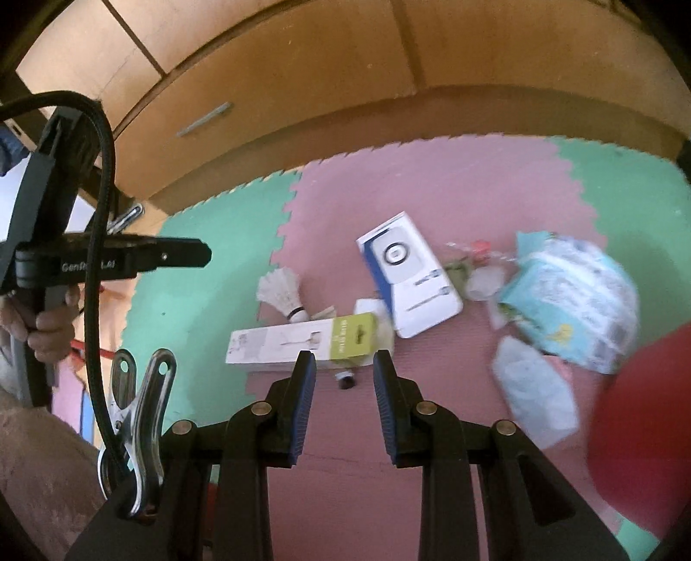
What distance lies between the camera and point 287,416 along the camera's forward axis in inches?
2.92

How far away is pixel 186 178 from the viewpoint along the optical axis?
1.733 feet

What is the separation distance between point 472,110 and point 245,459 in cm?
53.9

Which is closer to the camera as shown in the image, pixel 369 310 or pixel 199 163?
pixel 369 310

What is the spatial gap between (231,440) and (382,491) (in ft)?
0.827

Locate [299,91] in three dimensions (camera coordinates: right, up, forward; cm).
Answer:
(-7.0, 32.7, 34.2)

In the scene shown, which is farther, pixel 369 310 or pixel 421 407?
pixel 369 310

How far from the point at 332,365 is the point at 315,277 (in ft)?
0.456

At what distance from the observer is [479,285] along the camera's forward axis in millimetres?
267

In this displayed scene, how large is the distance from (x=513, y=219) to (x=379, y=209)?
7.92 inches

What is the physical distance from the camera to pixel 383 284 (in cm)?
29.0

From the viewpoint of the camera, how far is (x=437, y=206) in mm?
363

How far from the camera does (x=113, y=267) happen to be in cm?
10.4

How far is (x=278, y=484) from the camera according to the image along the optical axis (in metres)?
0.265

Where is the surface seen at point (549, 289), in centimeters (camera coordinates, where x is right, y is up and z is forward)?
(21.3, 0.4, 21.9)

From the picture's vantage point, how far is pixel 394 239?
1.024 ft

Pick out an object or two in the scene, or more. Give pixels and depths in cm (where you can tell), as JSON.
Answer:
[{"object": "black cable", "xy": [98, 242]}, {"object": "long box", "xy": [302, 341], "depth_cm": 28.1}]

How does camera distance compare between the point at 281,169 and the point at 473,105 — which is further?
the point at 281,169
